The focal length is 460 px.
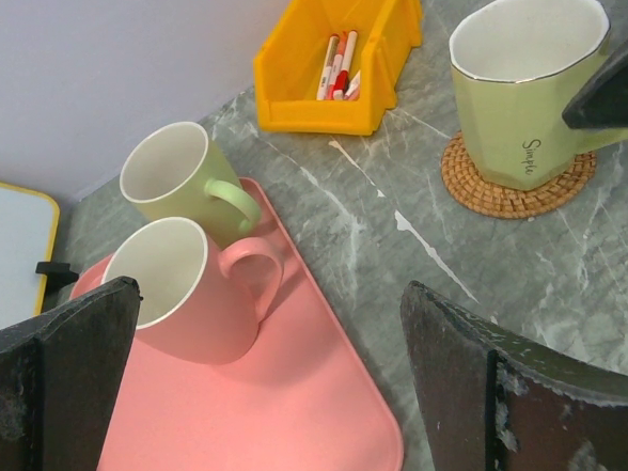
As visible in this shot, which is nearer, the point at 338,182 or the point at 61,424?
the point at 61,424

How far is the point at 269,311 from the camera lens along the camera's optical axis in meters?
0.37

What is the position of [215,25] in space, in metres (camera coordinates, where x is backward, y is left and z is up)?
(-0.495, 0.108, 0.230)

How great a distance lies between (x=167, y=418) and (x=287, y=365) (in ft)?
0.34

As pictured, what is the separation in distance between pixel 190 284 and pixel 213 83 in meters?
0.29

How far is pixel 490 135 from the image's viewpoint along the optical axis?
292mm

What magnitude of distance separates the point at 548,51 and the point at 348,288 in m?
0.21

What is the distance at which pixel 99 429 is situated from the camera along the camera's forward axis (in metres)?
0.12

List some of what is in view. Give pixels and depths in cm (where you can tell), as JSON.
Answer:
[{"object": "pink cup", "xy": [187, 288]}, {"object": "pink tray", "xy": [304, 422], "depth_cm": 31.0}]

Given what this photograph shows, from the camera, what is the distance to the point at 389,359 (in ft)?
1.04

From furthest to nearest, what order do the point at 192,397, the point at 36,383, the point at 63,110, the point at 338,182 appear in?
the point at 63,110, the point at 338,182, the point at 192,397, the point at 36,383

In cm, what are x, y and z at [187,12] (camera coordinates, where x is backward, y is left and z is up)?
(-47.4, 13.4, 23.5)

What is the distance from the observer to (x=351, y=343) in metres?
0.33

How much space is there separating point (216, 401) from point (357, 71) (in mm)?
351

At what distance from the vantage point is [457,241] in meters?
0.35

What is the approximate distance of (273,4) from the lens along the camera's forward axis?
0.51 m

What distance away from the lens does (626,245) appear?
0.31 m

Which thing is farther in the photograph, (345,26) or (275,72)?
(345,26)
